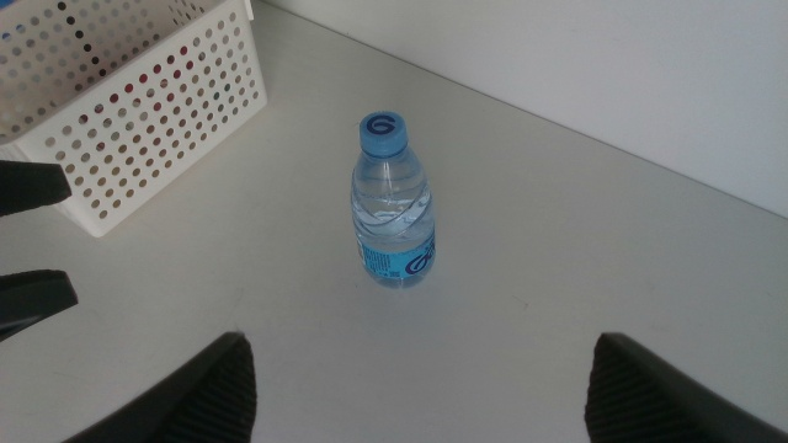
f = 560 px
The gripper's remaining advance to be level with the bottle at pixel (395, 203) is 11.2 in.
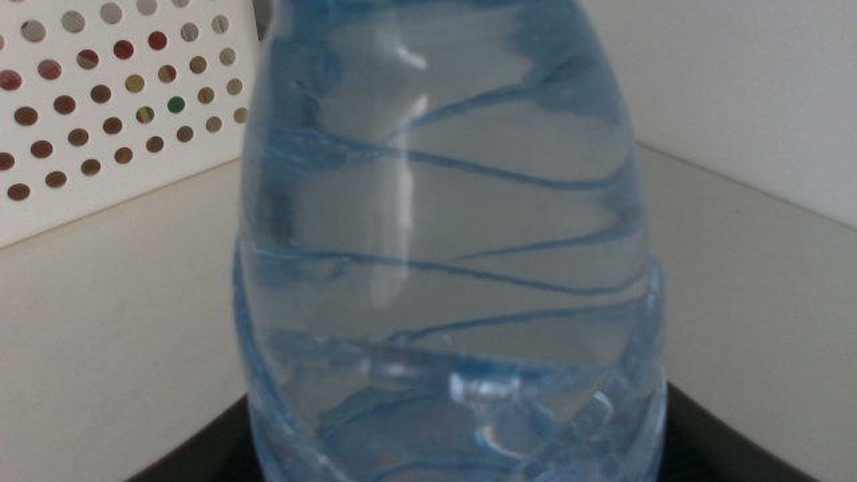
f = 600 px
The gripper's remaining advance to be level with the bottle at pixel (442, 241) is 6.0 in.
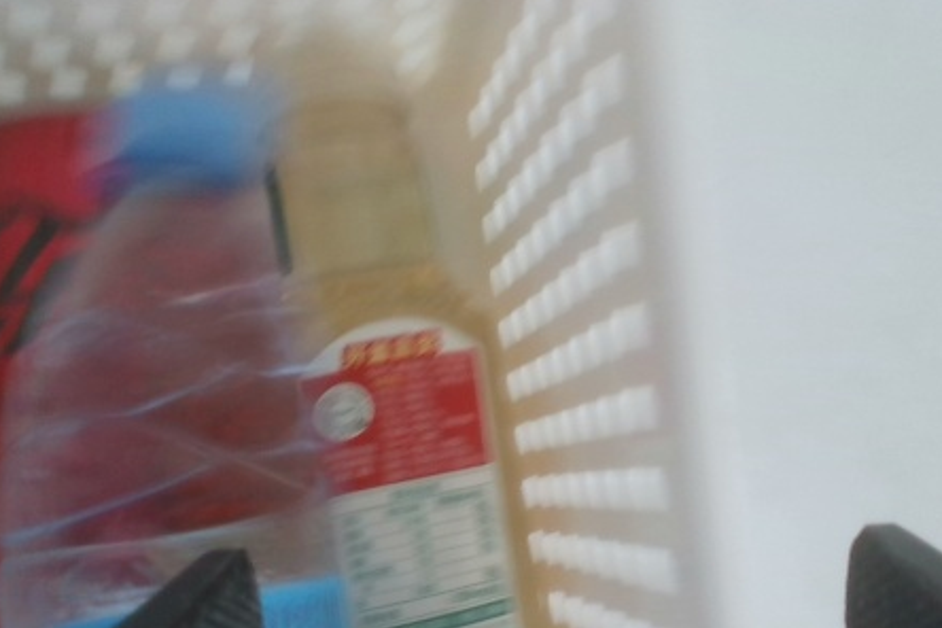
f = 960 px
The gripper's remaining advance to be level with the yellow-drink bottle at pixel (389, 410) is 4.1 in.
